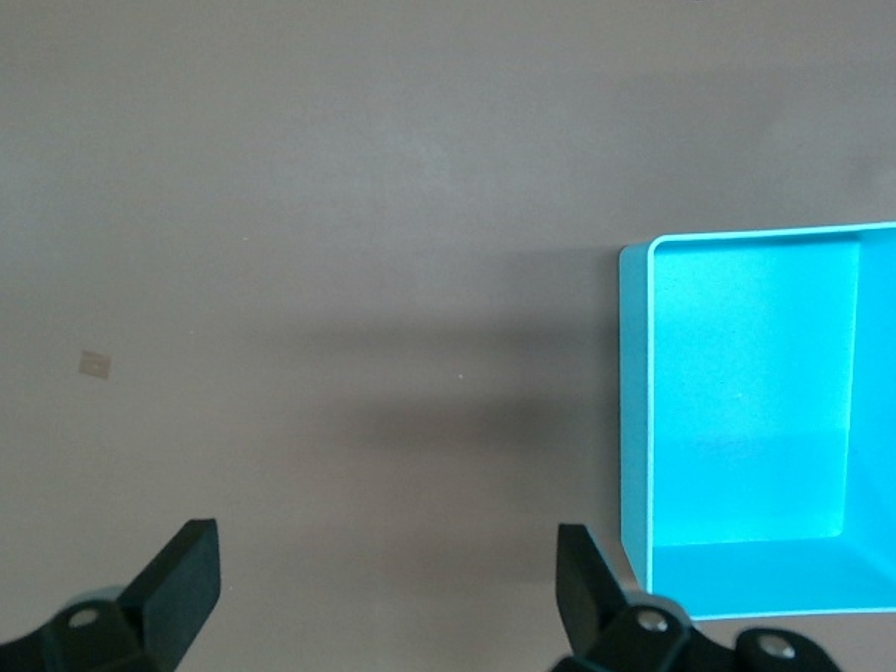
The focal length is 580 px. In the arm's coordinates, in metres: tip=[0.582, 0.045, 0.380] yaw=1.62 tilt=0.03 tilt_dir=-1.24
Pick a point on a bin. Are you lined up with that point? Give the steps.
Bin: at (632, 417)
Going straight down, the gripper lands at: (426, 342)
Gap right in the image ≈ 0.183 m
Gap up in the image ≈ -0.061 m
Image right, in the arm's axes = (cos(yaw), sin(yaw)) = (cos(1.62), sin(1.62)) = (-0.049, 0.999)
Image up, in the arm's axes = (-sin(yaw), cos(yaw)) = (-0.999, -0.049)
Move = gap right × image right + gap up × image up = 0.183 × (-0.049, 0.999) + (-0.061) × (-0.999, -0.049) = (0.052, 0.186) m
Target = tip + move = (0.582, 0.045) + (0.052, 0.186) = (0.634, 0.231) m
Length of the move = √(0.052² + 0.186²) = 0.193 m
Lined up (within 0.02 m)? 0.193 ≥ 0.02, so no
